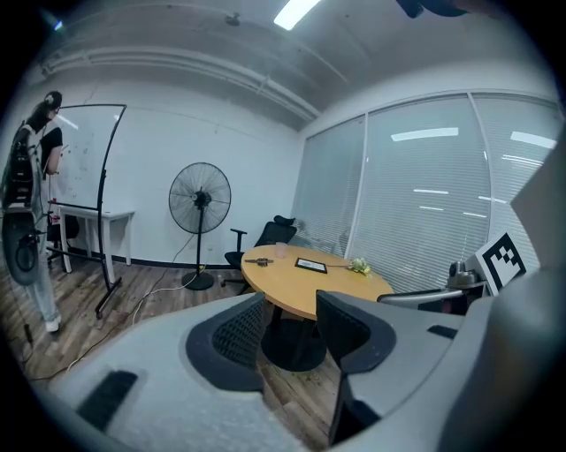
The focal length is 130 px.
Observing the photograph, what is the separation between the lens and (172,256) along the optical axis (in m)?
1.502

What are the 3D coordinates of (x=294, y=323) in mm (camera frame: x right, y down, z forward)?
(75, 916, 1084)

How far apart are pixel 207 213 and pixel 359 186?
5.397ft

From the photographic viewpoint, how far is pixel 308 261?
894 millimetres

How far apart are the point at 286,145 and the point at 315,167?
79.7 cm

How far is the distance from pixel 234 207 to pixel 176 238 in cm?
92.7

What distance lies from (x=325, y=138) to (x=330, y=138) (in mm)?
106

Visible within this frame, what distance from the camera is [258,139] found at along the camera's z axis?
73.73 inches

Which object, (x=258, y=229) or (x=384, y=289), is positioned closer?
(x=384, y=289)

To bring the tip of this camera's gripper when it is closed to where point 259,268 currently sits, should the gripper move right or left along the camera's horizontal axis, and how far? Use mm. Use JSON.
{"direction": "left", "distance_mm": 143}

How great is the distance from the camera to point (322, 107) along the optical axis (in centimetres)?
170.6

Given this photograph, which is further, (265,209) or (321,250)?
(265,209)

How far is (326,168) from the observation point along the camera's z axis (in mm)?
1597

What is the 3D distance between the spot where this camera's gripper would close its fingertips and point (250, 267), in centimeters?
60.1

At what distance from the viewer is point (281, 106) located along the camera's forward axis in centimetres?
194.3

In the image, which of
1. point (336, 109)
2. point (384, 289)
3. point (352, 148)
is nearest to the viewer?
point (384, 289)

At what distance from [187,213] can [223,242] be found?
2.331ft

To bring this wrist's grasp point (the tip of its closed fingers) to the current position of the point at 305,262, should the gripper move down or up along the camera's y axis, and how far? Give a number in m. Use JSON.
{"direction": "down", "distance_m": 0.194}

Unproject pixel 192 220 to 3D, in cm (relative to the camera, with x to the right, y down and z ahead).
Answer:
(-107.0, -6.3, 134.9)

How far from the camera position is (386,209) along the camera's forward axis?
3.180 ft

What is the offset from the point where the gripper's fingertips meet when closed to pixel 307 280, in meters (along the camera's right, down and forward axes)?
(0.099, 0.221, 0.528)

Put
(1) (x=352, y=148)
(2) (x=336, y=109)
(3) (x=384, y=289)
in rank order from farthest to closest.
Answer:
(2) (x=336, y=109)
(1) (x=352, y=148)
(3) (x=384, y=289)

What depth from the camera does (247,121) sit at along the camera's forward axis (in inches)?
67.69

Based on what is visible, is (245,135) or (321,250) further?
(245,135)

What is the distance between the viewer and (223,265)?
1.914m

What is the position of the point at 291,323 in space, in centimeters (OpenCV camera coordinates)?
(5.0, 91.0, 107.8)

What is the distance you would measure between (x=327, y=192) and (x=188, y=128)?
6.675 feet
